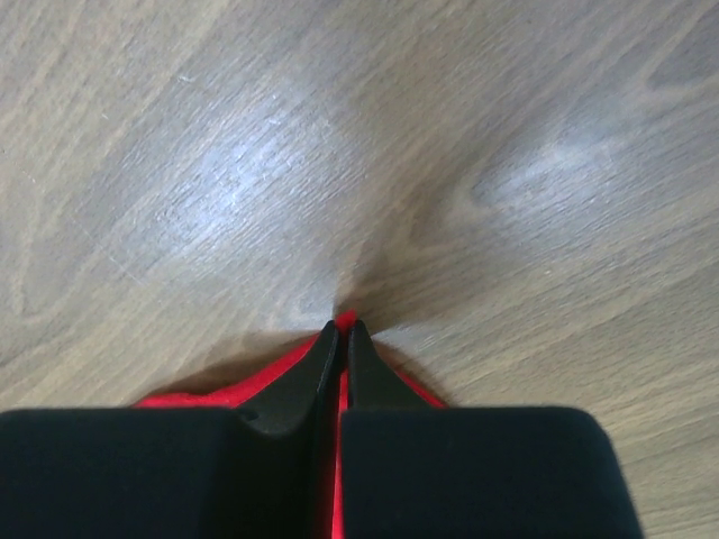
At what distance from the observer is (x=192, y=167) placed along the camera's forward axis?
130 millimetres

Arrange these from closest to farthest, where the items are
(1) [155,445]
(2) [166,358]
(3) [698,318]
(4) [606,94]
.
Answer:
(1) [155,445] < (4) [606,94] < (3) [698,318] < (2) [166,358]

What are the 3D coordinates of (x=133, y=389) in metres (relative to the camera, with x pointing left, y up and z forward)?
(0.095, -0.048, 0.180)

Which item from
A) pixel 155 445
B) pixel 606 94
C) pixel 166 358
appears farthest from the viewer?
pixel 166 358

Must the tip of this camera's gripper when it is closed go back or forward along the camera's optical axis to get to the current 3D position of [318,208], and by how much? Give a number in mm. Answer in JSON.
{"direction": "back", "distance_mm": 18}

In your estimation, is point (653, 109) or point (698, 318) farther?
point (698, 318)

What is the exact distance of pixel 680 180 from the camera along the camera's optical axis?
114mm

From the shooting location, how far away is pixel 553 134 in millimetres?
113

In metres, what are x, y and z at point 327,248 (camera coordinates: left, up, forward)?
(0.011, 0.007, 0.137)

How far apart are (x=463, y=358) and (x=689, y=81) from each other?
0.325ft

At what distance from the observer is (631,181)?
0.381 feet

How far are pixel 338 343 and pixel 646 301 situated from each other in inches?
3.69

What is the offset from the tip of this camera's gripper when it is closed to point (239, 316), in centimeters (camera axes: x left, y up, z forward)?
(3.7, 0.4, 0.5)

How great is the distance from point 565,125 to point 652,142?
2.2 cm

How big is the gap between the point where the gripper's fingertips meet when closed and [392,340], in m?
0.017

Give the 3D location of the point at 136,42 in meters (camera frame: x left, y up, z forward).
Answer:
(0.059, 0.060, 0.114)

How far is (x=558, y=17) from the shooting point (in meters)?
0.100

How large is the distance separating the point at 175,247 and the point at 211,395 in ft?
0.202

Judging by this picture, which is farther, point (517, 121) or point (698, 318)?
point (698, 318)

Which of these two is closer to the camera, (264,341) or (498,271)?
(498,271)

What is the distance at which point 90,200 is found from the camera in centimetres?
13.9

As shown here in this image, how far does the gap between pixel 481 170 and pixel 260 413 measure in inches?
3.33

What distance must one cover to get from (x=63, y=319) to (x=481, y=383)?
15.8 cm

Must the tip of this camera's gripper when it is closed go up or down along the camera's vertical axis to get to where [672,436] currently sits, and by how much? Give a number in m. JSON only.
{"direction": "down", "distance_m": 0.040}

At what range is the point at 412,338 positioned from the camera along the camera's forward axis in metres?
0.150

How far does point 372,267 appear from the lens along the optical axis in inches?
5.46

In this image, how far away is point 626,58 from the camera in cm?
10.3
